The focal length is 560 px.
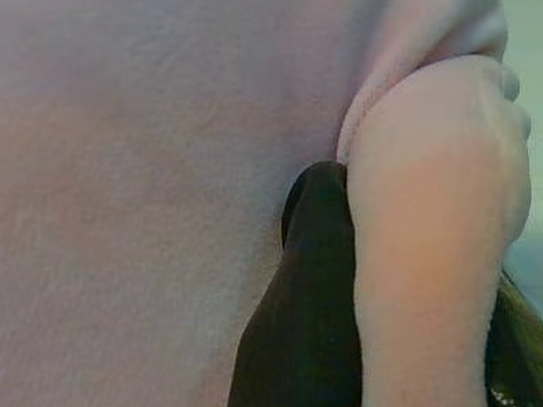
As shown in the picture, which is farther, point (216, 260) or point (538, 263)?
point (538, 263)

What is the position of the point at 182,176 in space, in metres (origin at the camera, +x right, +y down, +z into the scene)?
(-0.014, -0.004, 0.093)

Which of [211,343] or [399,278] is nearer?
[399,278]

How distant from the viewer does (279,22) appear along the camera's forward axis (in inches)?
3.87

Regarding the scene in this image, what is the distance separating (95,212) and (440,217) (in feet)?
0.170

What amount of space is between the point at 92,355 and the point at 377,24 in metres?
0.071

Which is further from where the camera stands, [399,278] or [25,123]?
[25,123]

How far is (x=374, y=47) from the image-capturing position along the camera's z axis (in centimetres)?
9.9

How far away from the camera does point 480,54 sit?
0.337ft

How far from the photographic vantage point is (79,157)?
8.8cm

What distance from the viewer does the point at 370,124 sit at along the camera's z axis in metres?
0.087

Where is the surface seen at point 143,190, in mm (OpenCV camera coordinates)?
(-20, -2, 90)

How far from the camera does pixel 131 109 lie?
0.091m

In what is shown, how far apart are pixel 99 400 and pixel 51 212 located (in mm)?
27

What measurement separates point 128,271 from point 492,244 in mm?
53

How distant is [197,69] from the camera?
0.095 m

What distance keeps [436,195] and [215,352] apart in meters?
0.043

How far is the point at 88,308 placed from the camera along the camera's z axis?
8.5 cm

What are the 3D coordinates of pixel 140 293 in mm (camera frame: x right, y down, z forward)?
(-19, 13, 87)

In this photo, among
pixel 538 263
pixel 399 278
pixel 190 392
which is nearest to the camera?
pixel 399 278

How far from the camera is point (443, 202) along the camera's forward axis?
63mm

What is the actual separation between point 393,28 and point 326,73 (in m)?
0.015

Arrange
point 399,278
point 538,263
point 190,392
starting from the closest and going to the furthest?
1. point 399,278
2. point 190,392
3. point 538,263
